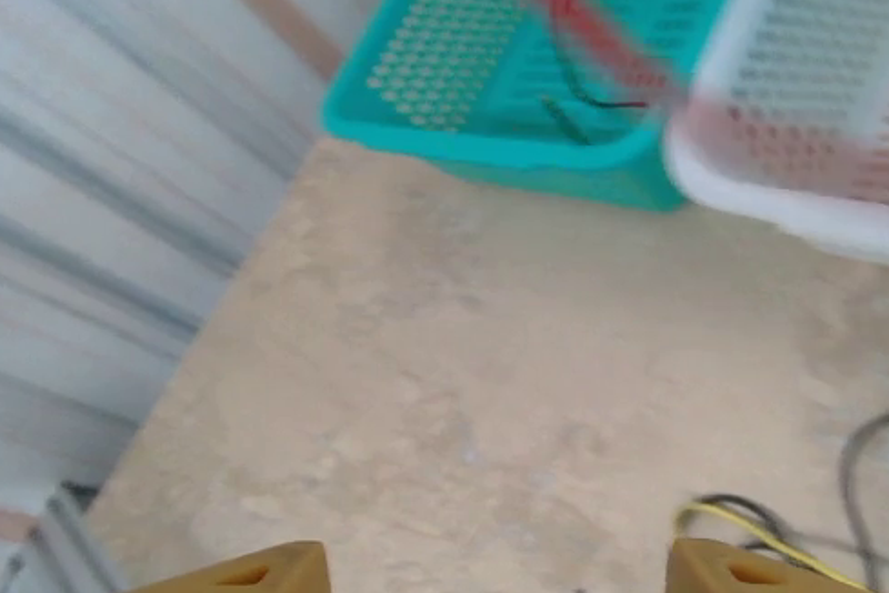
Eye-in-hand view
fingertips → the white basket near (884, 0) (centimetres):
40
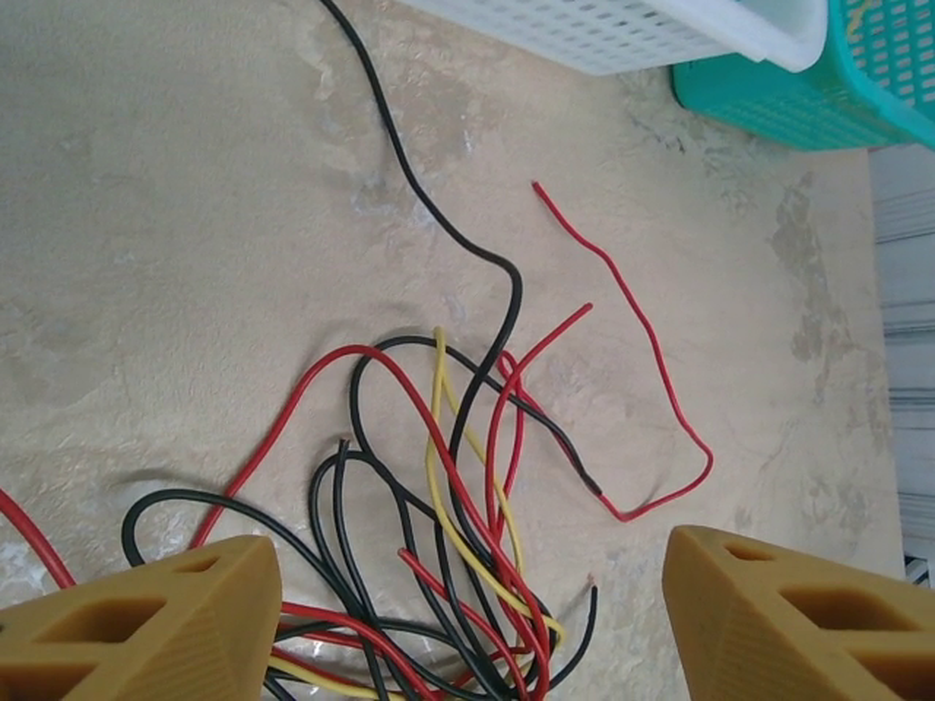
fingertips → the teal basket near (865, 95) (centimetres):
33
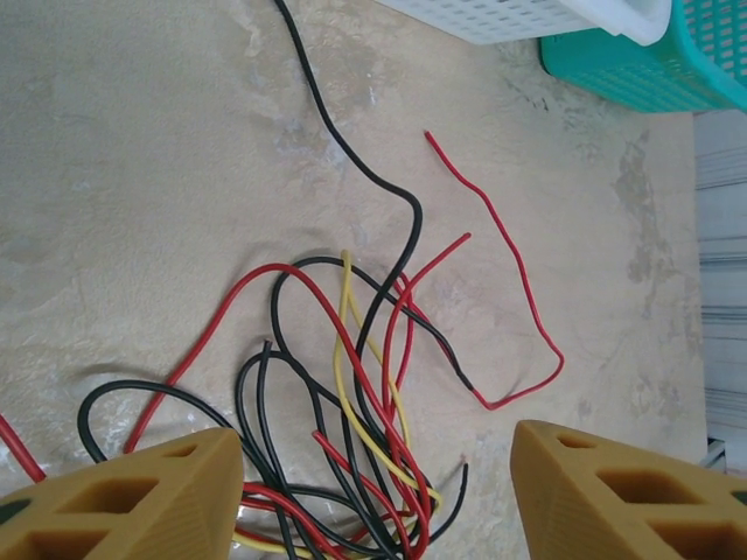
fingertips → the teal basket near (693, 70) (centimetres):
32
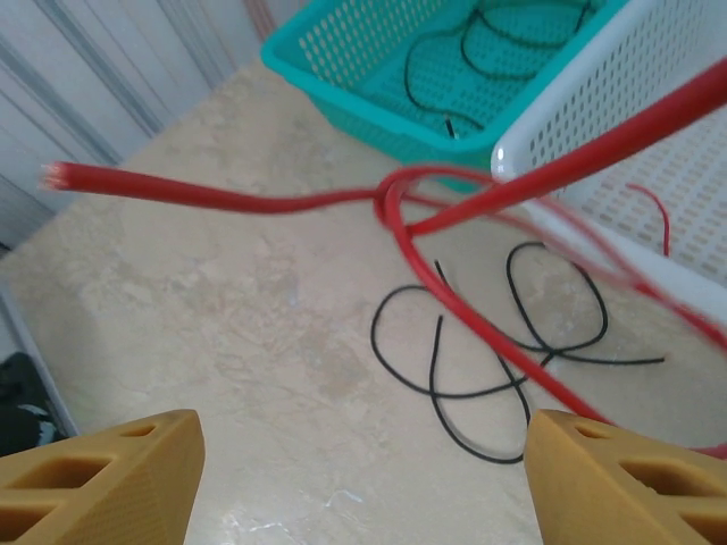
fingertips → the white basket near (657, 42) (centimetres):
43
